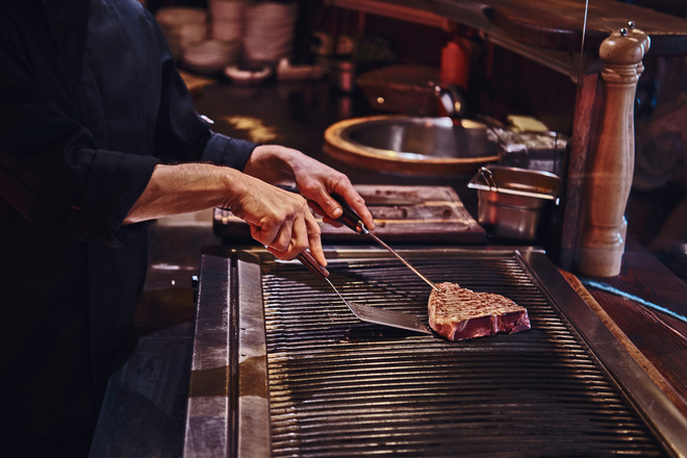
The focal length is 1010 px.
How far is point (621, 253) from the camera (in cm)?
159.8
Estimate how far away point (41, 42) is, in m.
1.390
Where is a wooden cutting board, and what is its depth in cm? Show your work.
Location: (389, 218)
Endpoints: (212, 224), (468, 215)
Size in pixels = √((468 - 212)² + (224 - 215)²) = 256 px
Physical size ≈ 43.6 cm
Distance = focal length · physical size / size in pixels = 1010 · 43.6 / 256 = 172.0 cm
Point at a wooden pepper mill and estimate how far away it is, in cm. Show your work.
Location: (613, 156)
Endpoints: (599, 275), (630, 23)
Size in pixels = √((630 - 599)² + (275 - 23)²) = 254 px
Physical size ≈ 38.5 cm
Distance = focal length · physical size / size in pixels = 1010 · 38.5 / 254 = 153.1 cm
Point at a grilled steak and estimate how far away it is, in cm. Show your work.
Location: (473, 313)
Endpoints: (428, 308), (529, 320)
Size in pixels = √((529 - 428)² + (320 - 308)²) = 102 px
Physical size ≈ 13.9 cm
Distance = focal length · physical size / size in pixels = 1010 · 13.9 / 102 = 137.6 cm
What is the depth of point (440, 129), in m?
2.460
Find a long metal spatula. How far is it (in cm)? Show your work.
Location: (365, 309)
Endpoints: (298, 258), (430, 333)
Size in pixels = √((430 - 298)² + (333 - 258)²) = 152 px
Physical size ≈ 21.0 cm
Distance = focal length · physical size / size in pixels = 1010 · 21.0 / 152 = 139.5 cm
